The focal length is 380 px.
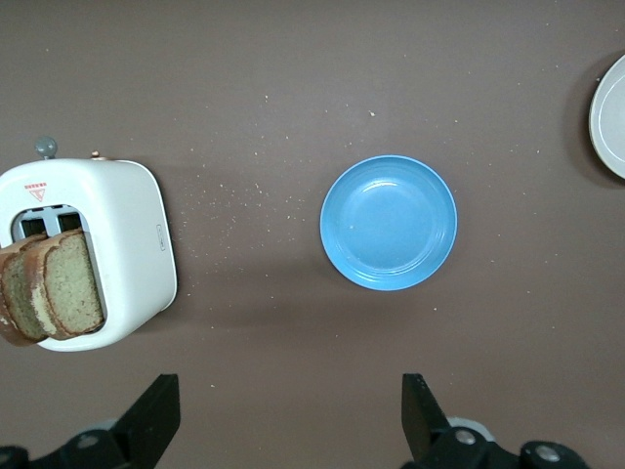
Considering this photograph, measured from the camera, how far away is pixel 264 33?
0.53 metres

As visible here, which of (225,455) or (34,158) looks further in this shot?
(225,455)

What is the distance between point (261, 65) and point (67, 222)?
326 mm

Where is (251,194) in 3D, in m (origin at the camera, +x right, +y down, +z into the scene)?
(-0.097, -0.065, 0.568)

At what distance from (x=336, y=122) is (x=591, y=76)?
37.0 centimetres

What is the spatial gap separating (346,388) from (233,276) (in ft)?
0.85

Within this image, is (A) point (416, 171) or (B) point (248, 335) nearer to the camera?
(A) point (416, 171)

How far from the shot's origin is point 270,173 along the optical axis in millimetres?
563

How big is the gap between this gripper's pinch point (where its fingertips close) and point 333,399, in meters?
0.50

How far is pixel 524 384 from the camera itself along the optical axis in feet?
2.01

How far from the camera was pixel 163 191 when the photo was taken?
1.864ft

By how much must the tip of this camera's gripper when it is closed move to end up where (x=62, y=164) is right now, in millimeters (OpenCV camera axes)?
(-266, -143, 244)

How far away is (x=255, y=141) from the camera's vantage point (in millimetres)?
556

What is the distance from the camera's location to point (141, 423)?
11.7cm

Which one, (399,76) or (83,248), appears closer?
(83,248)

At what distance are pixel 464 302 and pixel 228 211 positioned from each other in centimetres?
39.2

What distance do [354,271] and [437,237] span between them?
0.13 meters

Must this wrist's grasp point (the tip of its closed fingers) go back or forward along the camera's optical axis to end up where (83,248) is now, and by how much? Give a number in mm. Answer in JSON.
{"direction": "forward", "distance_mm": 256}

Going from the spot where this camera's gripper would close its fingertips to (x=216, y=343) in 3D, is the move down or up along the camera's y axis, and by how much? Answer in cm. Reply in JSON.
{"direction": "down", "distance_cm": 10.6}

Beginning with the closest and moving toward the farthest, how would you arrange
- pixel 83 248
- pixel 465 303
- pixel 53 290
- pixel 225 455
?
1. pixel 53 290
2. pixel 83 248
3. pixel 465 303
4. pixel 225 455

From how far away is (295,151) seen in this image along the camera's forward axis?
0.56 m

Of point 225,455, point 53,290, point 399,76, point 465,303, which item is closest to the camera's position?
point 53,290

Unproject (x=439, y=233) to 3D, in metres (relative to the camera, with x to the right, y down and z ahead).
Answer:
(0.183, -0.008, 0.558)

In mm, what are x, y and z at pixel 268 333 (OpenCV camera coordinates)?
(-76, 151, 602)

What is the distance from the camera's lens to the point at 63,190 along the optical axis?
1.337ft

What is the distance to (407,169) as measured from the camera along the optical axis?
54.3 centimetres

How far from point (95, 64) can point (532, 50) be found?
62.7cm
